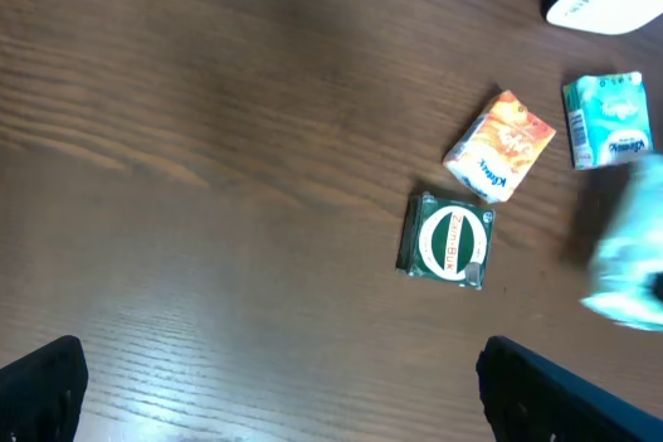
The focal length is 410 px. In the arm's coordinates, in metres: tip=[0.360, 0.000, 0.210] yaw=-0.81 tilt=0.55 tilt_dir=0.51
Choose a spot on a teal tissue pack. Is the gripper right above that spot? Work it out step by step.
Teal tissue pack: pixel (605, 121)
Spot straight below the gripper: (232, 281)
Offset right in the image ≈ 0.297 m
Offset up in the image ≈ 0.130 m
Image right, in the arm's axes = (cos(yaw), sin(yaw)) = (cos(-0.81), sin(-0.81)) = (0.689, -0.724)
Image up, in the arm's axes = (-sin(yaw), cos(yaw)) = (0.724, 0.689)
Move = offset right × image right + offset up × image up = 0.297 × (0.689, -0.724) + 0.130 × (0.724, 0.689) = (0.299, -0.125) m
New position = tip + move = (0.360, 0.000) + (0.299, -0.125) = (0.659, -0.125) m
Length of the move = √(0.299² + (-0.125)²) = 0.324 m
Lined up (within 0.02 m)? 0.324 ≥ 0.02, so no
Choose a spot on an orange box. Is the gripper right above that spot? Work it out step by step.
Orange box: pixel (501, 145)
Spot straight below the gripper: (232, 281)
Offset right in the image ≈ 0.205 m
Offset up in the image ≈ 0.106 m
Image right, in the arm's axes = (cos(yaw), sin(yaw)) = (cos(-0.81), sin(-0.81)) = (0.689, -0.724)
Image up, in the arm's axes = (-sin(yaw), cos(yaw)) = (0.724, 0.689)
Move = offset right × image right + offset up × image up = 0.205 × (0.689, -0.724) + 0.106 × (0.724, 0.689) = (0.218, -0.075) m
New position = tip + move = (0.360, 0.000) + (0.218, -0.075) = (0.578, -0.075) m
Length of the move = √(0.218² + (-0.075)²) = 0.231 m
Lined up (within 0.02 m)? 0.231 ≥ 0.02, so no
